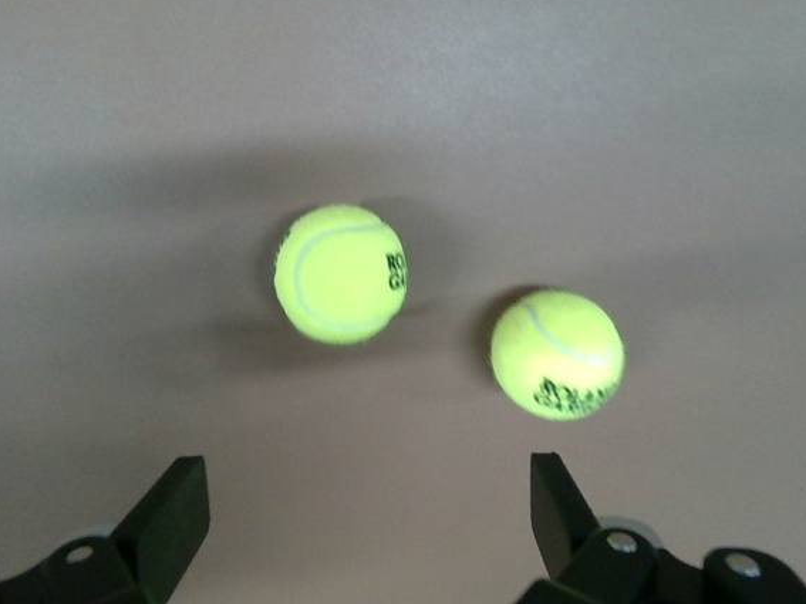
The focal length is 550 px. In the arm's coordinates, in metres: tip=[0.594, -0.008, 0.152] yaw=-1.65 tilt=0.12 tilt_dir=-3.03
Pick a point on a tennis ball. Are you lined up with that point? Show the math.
Tennis ball: at (340, 277)
Where the gripper would land: (375, 340)
Gap right in the image ≈ -0.015 m
Gap up in the image ≈ 0.033 m
Image right, in the arm's axes = (cos(yaw), sin(yaw)) = (cos(-1.65), sin(-1.65)) = (-0.079, -0.997)
Image up, in the arm's axes = (-sin(yaw), cos(yaw)) = (0.997, -0.079)
Move = gap right * image right + gap up * image up = -0.015 * (-0.079, -0.997) + 0.033 * (0.997, -0.079) = (0.034, 0.012) m
New position = tip + move = (0.594, -0.008) + (0.034, 0.012) = (0.628, 0.004) m
Length of the move = sqrt(0.034^2 + 0.012^2) = 0.036 m
Lined up (within 0.02 m)? 0.036 >= 0.02, so no
